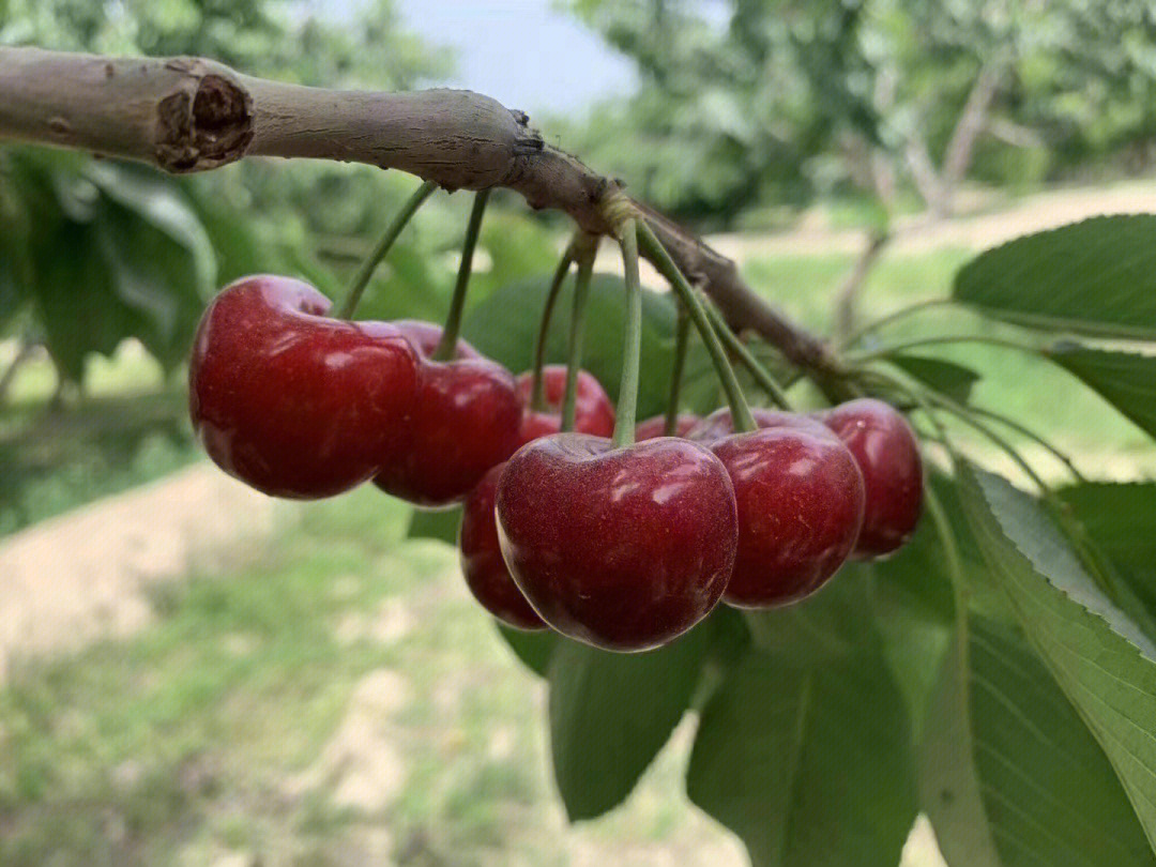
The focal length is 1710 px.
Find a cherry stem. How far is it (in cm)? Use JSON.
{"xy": [630, 335], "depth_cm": 19.9}
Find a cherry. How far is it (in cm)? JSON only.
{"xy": [298, 390], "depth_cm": 20.8}
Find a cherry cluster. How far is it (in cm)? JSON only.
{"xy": [543, 477], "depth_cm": 19.3}
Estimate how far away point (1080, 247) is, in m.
0.262
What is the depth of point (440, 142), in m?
0.188
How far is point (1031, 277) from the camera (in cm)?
27.3
